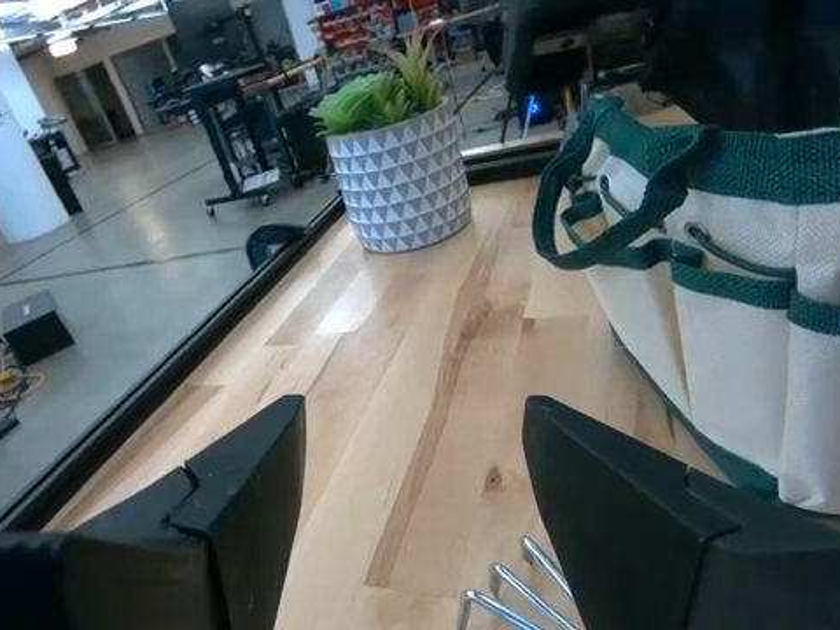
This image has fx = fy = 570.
> does the gripper need to shift right to line up with the bag seen at (742, 233)
yes
> Robot, how far up or down in your own frame do you need to shift to line up with the bag seen at (742, 233)? Give it in millimeters.
20 up
